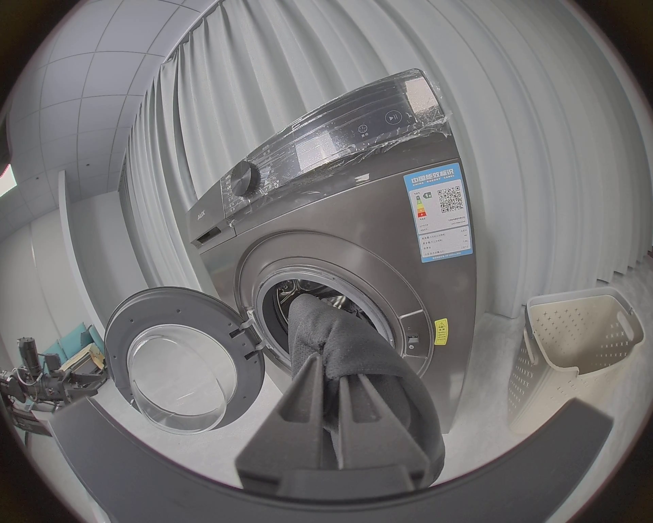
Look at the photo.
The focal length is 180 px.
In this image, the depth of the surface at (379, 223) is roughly 22 cm.
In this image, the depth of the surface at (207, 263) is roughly 43 cm.
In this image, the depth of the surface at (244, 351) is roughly 41 cm.
